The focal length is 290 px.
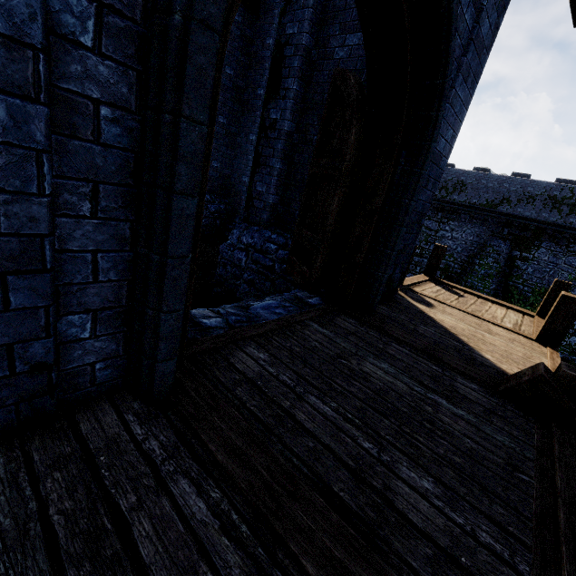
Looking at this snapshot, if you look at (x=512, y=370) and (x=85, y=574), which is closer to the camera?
(x=85, y=574)

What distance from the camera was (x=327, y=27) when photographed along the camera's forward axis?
5.44 m

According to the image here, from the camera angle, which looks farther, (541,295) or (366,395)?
(541,295)

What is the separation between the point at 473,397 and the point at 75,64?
4.02 metres

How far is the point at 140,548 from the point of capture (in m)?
1.27

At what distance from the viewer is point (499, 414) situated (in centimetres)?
291

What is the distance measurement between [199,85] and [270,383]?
7.00 feet

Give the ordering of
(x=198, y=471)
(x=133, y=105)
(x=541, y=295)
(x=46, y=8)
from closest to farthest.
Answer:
1. (x=46, y=8)
2. (x=133, y=105)
3. (x=198, y=471)
4. (x=541, y=295)

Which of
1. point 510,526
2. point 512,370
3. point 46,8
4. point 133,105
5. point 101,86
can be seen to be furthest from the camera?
point 512,370

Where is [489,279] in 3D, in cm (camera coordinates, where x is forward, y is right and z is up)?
(2229, 1544, 61)

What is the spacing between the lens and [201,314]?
3.32m

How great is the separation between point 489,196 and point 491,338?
22.8m

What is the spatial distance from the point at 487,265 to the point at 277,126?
22.6 metres

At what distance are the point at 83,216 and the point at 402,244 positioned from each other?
4.57 m

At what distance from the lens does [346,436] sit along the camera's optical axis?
2148mm

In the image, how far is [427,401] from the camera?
2.81 meters

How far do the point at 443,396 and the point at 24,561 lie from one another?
10.4ft

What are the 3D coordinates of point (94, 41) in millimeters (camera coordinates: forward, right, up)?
(1270, -847, 1081)

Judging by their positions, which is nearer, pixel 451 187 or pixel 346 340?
pixel 346 340

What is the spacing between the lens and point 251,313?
381cm

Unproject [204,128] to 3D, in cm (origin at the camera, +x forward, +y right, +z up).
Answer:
(150, -43, 83)

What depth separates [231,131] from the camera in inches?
439

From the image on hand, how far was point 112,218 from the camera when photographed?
1596 millimetres
